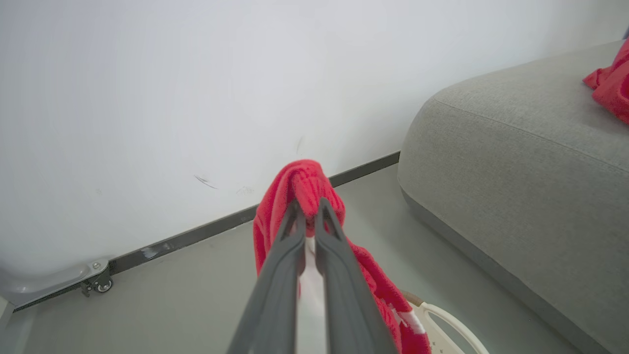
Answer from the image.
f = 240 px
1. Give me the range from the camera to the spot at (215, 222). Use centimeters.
72.5 cm
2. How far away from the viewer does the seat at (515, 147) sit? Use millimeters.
355 mm
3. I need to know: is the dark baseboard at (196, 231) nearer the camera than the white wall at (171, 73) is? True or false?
false
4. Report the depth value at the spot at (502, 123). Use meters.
0.374 m
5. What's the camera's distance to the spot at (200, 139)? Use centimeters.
58.2 cm
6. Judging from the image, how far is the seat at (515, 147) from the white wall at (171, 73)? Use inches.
25.5 in
